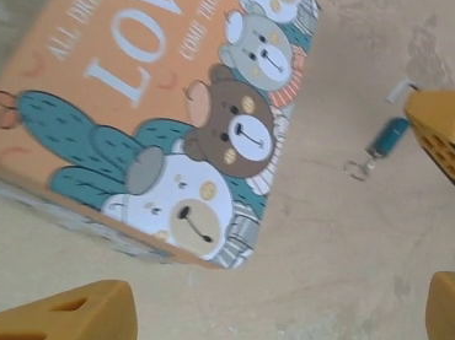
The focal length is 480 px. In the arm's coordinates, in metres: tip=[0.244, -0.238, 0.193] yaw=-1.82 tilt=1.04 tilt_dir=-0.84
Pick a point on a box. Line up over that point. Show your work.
Box: at (134, 118)
Where the gripper would land: (16, 297)
Error right in the image ≈ 0.015 m
Error up in the image ≈ 0.071 m
Image right, in the arm's axes = (cos(yaw), sin(yaw)) = (cos(-1.82), sin(-1.82)) = (-0.247, -0.969)
Image up, in the arm's axes = (-sin(yaw), cos(yaw)) = (0.969, -0.247)
Move = error right × image right + error up × image up = 0.015 × (-0.247, -0.969) + 0.071 × (0.969, -0.247) = (0.065, -0.032) m
New position = tip + move = (0.244, -0.238) + (0.065, -0.032) = (0.309, -0.270) m
Length of the move = √(0.065² + (-0.032)²) = 0.072 m
Lined up to begin with (within 0.02 m)? 0.072 ≥ 0.02, so no
